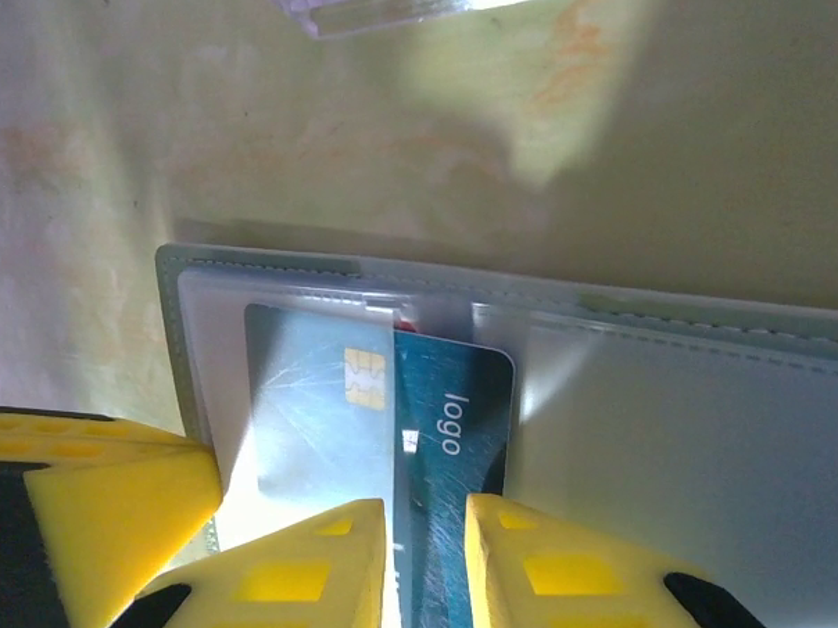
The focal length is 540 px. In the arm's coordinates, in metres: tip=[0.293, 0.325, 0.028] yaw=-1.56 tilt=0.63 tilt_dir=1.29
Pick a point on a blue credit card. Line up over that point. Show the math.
Blue credit card: at (454, 422)
Spot straight below the gripper: (441, 508)
Offset right in the image ≈ 0.003 m
Offset up in the image ≈ 0.019 m
Image right, in the arm's axes = (cos(yaw), sin(yaw)) = (cos(-1.56), sin(-1.56)) = (0.011, -1.000)
Image up, in the arm's axes = (-sin(yaw), cos(yaw)) = (1.000, 0.011)
Move = offset right * image right + offset up * image up = 0.003 * (0.011, -1.000) + 0.019 * (1.000, 0.011) = (0.019, -0.003) m
Goal = tip + move = (0.293, 0.325) + (0.019, -0.003) = (0.312, 0.322) m
Distance to move = sqrt(0.019^2 + (-0.003)^2) = 0.019 m
Lined up before moving (within 0.02 m)? 0.019 < 0.02, so yes
